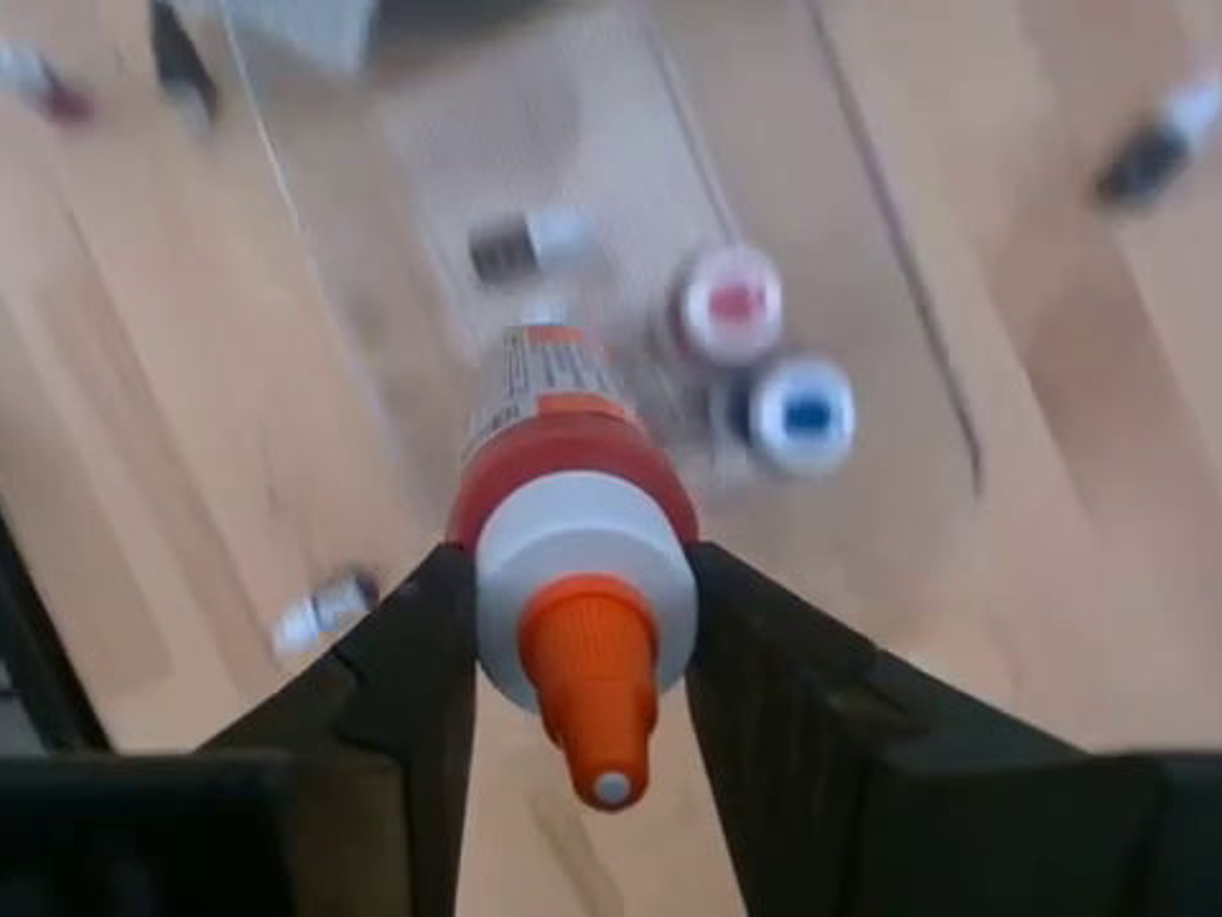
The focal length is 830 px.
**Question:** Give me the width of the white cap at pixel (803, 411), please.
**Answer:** About 2.8 centimeters

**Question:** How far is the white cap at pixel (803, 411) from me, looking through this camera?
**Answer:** About 23.3 centimeters

